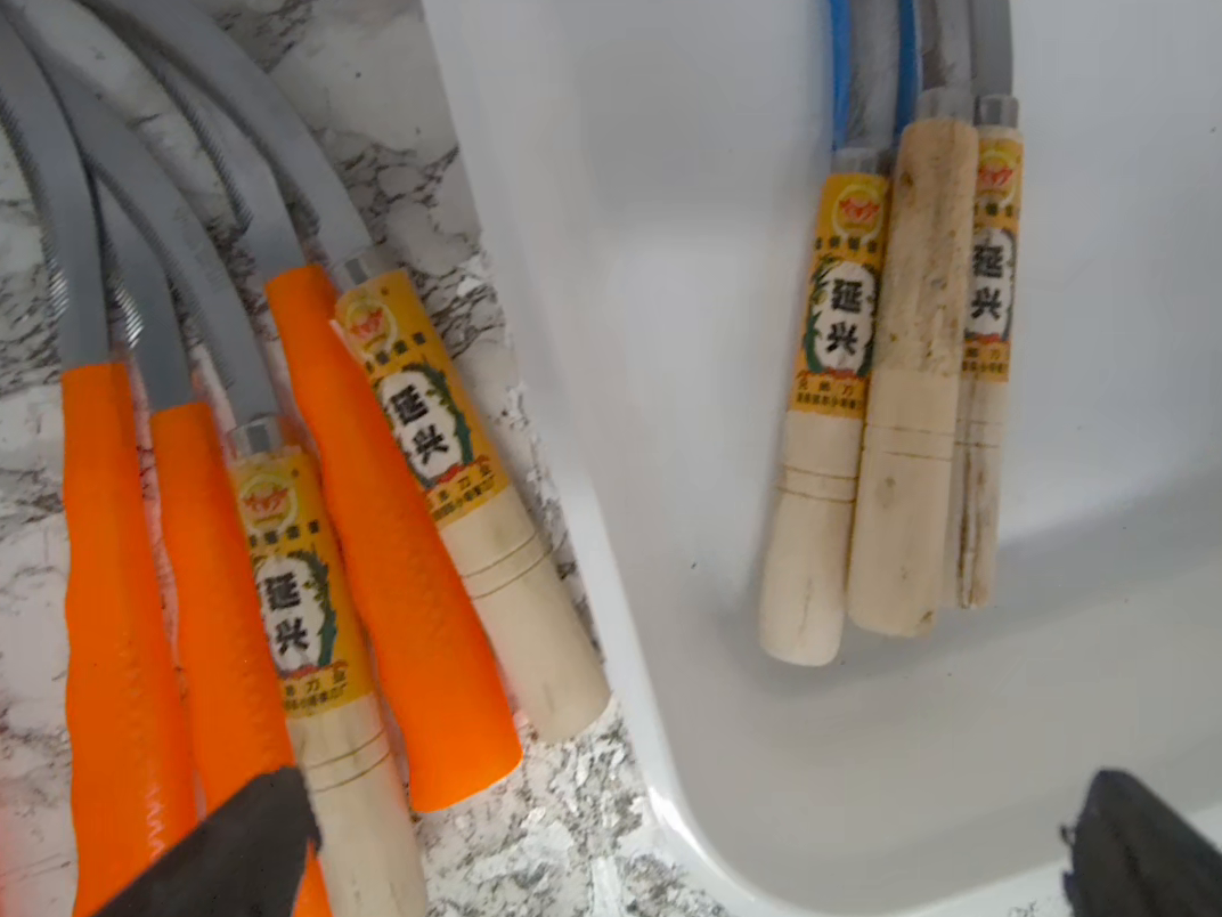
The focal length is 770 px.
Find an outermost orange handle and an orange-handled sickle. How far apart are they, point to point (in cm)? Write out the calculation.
Outermost orange handle: pixel (446, 698), depth ≈ 21.2 cm
Orange-handled sickle: pixel (133, 808), depth ≈ 20.6 cm
Difference across the image ≈ 8.6 cm
Depth difference = 21.2 - 20.6 = 0.6 cm
Straight-line distance = sqrt(difference across the image^2 + depth difference^2) = sqrt(8.6^2 + 0.6^2) = 8.6 cm
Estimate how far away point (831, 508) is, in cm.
21.2
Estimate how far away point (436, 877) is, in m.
0.233
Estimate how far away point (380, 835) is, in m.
0.205
